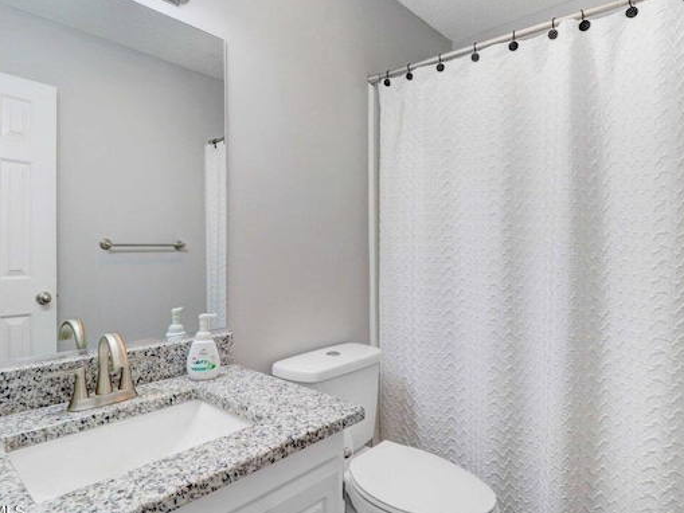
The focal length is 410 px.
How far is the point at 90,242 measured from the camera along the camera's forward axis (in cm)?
105

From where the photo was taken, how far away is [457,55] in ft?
5.39

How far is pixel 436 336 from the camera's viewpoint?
5.52ft

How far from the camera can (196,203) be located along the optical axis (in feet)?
4.16

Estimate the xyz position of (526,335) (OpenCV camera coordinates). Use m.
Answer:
(0.66, 0.28, 1.50)

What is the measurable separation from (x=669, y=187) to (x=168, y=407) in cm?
152

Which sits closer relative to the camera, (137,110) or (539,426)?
(137,110)

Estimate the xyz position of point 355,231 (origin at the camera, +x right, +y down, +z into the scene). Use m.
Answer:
(0.06, -0.11, 1.82)

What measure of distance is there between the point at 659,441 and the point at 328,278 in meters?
1.17

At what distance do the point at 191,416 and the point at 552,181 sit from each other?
1329 mm

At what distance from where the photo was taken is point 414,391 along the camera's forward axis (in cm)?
175

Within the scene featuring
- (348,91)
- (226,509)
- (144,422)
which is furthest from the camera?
(348,91)

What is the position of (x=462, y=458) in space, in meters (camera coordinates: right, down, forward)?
(0.47, 0.78, 1.62)

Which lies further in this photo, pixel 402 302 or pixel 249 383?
pixel 402 302

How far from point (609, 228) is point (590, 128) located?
1.10ft

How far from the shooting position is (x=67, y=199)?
1.01m

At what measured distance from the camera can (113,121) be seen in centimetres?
109

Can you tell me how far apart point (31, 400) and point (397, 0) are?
84.4 inches

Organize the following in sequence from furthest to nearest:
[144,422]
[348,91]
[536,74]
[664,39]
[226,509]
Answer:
[348,91] > [536,74] > [664,39] > [144,422] > [226,509]

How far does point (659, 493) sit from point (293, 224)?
4.65 ft

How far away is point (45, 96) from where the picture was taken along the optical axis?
97 cm

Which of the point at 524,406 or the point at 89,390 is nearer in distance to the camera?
the point at 89,390

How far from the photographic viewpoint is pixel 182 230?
1238mm
